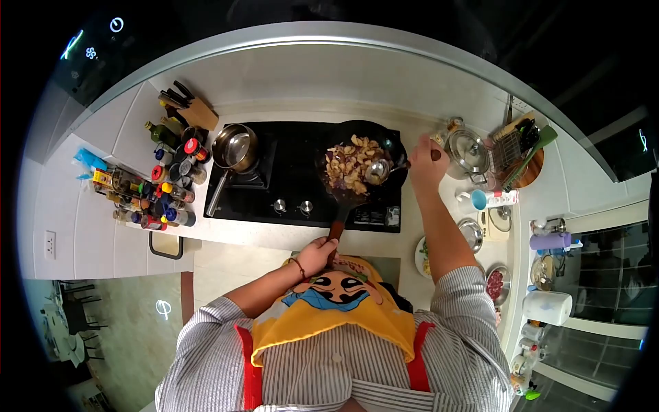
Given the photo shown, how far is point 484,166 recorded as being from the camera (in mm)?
753

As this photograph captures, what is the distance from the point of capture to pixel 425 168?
361 mm

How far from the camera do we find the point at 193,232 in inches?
29.21

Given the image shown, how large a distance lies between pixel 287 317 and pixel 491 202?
0.947 metres

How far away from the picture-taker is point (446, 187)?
83.1 centimetres

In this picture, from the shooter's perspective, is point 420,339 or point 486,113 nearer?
point 420,339

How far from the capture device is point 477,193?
2.378 feet

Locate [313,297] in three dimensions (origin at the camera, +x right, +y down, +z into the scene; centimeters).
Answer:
(-4.5, 11.8, 30.9)

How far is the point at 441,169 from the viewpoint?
0.366 metres

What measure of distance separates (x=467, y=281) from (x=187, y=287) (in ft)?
7.063

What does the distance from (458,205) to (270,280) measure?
0.790 meters

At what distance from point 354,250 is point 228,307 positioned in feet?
1.593

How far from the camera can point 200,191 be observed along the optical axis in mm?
758

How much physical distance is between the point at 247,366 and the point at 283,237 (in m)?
0.576

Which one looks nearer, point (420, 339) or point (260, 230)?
point (420, 339)

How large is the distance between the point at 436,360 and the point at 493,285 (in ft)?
2.802

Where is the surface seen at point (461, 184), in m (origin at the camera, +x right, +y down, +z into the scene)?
(0.526, -0.162, 0.825)

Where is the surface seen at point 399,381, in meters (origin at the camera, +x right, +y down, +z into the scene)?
(0.062, 0.175, 0.177)

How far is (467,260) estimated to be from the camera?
38.2cm

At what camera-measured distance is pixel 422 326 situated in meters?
0.251
